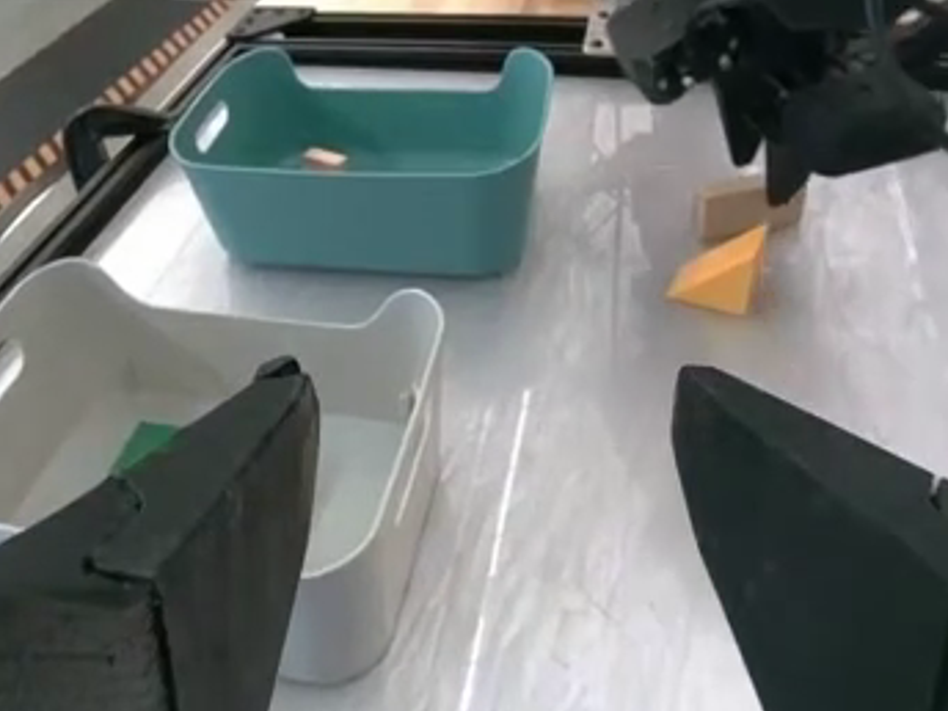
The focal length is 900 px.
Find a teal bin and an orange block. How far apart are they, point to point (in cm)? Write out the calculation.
Teal bin: pixel (420, 210), depth ≈ 48.3 cm
Orange block: pixel (715, 282), depth ≈ 47.5 cm
Gap across the image ≈ 16.2 cm
Depth gap = 48.3 - 47.5 = 0.8 cm
Total distance = sqrt(gap across the image^2 + depth gap^2) = sqrt(16.2^2 + 0.8^2) = 16.2 cm
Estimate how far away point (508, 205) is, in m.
0.487
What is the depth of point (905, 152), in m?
0.381
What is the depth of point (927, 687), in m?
0.062
